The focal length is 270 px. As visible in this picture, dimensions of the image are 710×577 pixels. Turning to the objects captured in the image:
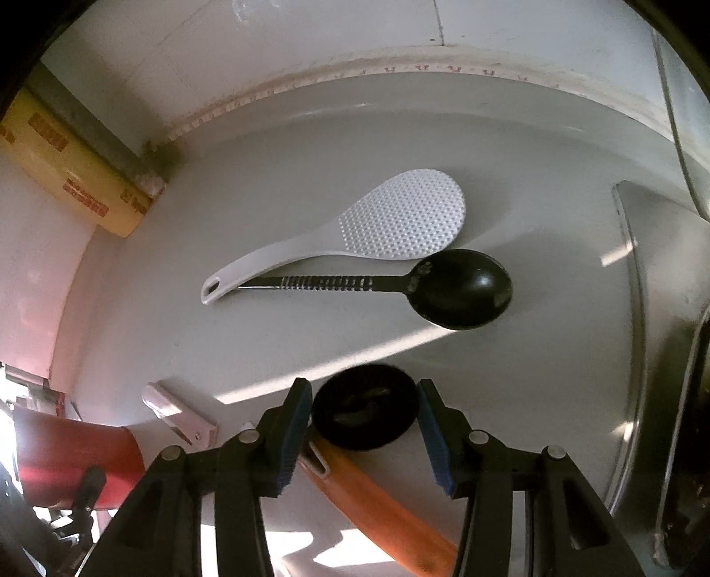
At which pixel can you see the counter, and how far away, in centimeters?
(311, 337), 17.0 centimeters

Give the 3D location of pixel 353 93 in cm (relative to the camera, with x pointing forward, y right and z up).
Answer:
(21.3, -0.8, 21.8)

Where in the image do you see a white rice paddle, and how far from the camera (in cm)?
[400, 222], 17.1 cm

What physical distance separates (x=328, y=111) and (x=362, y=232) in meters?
0.176

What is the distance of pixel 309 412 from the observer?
109 millimetres

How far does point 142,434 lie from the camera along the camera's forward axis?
18.2cm

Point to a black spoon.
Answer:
(462, 289)

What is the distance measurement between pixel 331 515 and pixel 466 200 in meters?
0.227

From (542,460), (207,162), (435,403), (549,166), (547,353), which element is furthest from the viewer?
(207,162)

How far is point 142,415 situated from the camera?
189 mm

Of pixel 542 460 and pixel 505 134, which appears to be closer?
pixel 542 460

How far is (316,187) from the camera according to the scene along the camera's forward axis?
0.209 metres

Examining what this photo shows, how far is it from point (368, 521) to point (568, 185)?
0.861 feet

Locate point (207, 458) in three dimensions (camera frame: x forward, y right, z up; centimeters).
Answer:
(6.8, -4.9, -4.7)

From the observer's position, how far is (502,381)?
134mm

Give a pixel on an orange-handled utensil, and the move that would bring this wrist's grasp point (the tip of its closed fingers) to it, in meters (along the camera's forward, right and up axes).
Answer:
(377, 502), offset (-0.022, 0.007, -0.055)

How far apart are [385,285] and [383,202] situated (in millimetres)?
68

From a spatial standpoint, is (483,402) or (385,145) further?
(385,145)

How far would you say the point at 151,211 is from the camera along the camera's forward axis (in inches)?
11.83

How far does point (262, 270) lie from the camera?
7.33 inches

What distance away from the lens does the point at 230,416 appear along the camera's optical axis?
0.545 ft
